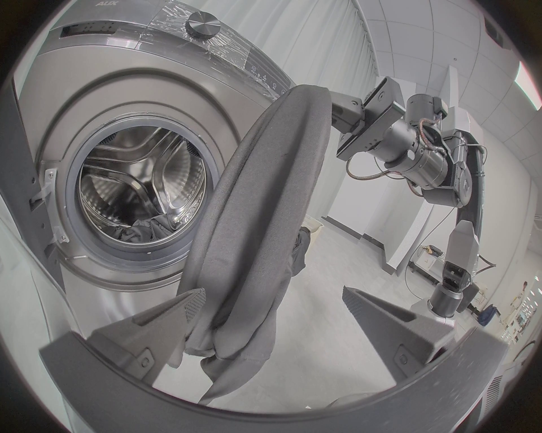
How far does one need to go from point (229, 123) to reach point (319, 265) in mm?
1149

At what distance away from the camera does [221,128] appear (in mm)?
260

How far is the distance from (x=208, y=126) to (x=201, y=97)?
0.06m

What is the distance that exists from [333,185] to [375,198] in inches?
28.32

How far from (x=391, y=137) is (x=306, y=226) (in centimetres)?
90.2

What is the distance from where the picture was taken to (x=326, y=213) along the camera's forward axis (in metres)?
2.45

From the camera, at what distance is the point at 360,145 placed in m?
0.14

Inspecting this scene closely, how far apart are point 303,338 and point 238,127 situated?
0.79 m

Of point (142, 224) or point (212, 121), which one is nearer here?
point (212, 121)

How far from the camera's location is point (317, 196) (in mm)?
1811

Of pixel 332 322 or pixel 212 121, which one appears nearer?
pixel 212 121

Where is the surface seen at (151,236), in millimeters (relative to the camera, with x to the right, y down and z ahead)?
(-386, 67, 390)

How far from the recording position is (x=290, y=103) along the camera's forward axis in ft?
0.39

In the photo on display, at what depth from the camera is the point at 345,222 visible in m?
2.29

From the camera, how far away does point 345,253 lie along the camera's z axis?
1505mm

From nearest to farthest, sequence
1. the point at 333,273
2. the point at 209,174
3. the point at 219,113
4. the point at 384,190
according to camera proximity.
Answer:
1. the point at 219,113
2. the point at 209,174
3. the point at 333,273
4. the point at 384,190

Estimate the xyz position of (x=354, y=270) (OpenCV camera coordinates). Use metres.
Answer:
(0.790, 0.517, 1.219)

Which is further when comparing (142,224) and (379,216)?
(379,216)

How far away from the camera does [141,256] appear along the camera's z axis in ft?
0.89

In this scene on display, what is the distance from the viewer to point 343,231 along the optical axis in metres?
2.27

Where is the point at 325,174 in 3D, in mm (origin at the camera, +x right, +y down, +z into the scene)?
(644, -498, 1642)

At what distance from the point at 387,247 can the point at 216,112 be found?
2.49 m

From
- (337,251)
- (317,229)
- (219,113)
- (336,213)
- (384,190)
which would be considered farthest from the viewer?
(336,213)
